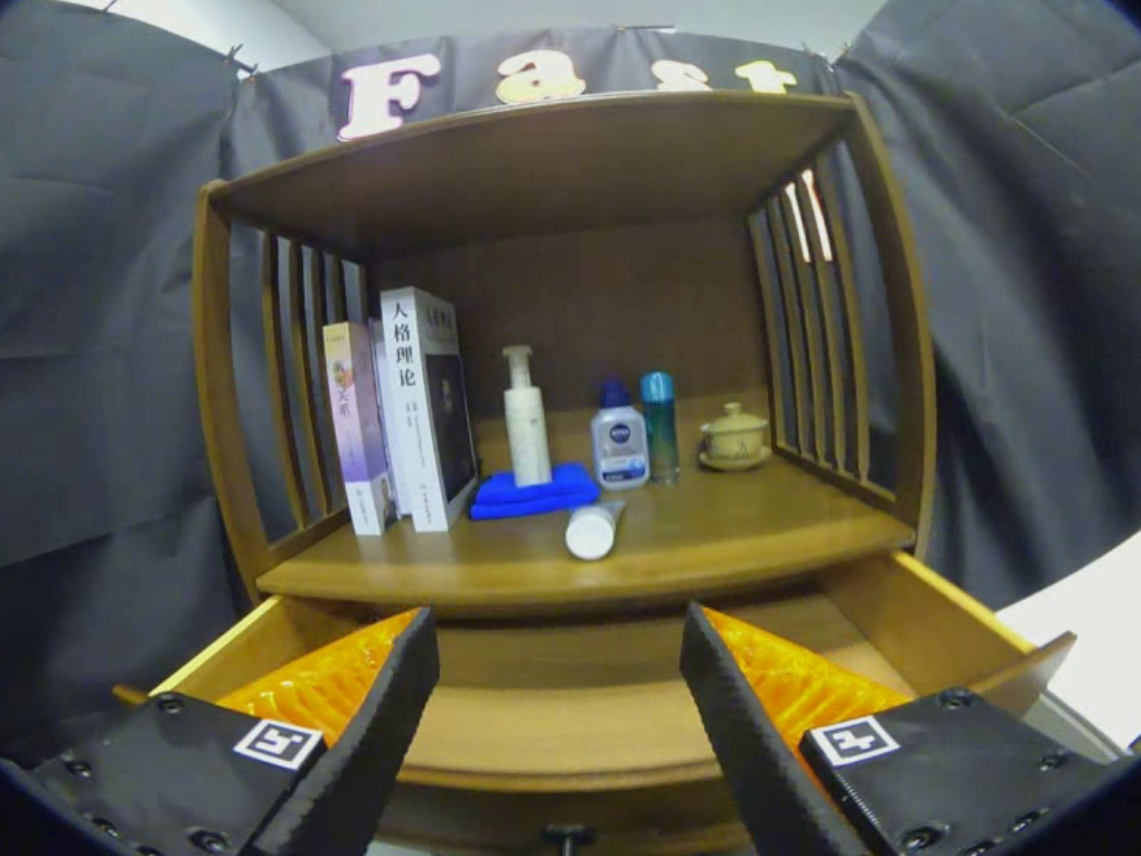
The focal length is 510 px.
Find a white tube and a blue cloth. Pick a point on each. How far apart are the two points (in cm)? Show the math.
White tube: at (591, 532), depth ≈ 37.6 cm
Blue cloth: at (532, 494), depth ≈ 51.8 cm
Difference in the image plane ≈ 5.5 cm
Depth difference = 51.8 - 37.6 = 14.2 cm
Straight-line distance = √(difference in the image plane² + depth difference²) = √(5.5² + 14.2²) = 15.2 cm
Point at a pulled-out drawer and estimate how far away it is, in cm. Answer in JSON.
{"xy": [555, 730], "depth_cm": 29.7}
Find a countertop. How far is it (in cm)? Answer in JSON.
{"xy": [742, 528], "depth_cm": 39.6}
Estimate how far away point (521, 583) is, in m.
0.343
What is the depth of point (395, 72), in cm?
105.2
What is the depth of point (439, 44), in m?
1.079
